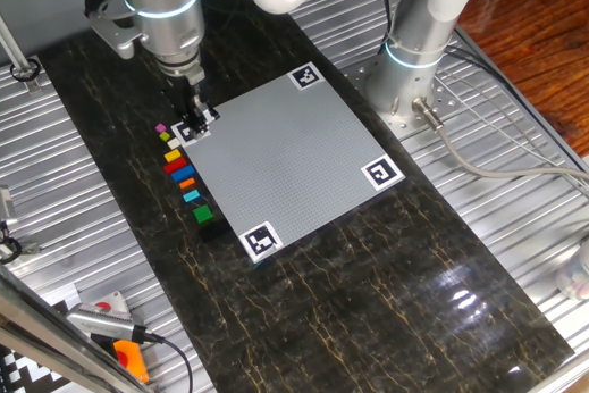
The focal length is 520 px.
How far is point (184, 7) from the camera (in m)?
0.695
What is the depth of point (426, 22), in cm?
97.4
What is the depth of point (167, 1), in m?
0.667
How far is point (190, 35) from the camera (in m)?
0.733
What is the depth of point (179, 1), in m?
0.678
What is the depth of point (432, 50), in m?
1.041
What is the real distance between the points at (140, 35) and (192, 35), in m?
0.073
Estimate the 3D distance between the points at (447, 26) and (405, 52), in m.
0.096
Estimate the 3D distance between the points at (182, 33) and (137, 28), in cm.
6.3
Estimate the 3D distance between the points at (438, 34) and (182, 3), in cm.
54.0
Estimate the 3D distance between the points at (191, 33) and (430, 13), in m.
0.466
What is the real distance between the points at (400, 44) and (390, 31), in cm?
3.7
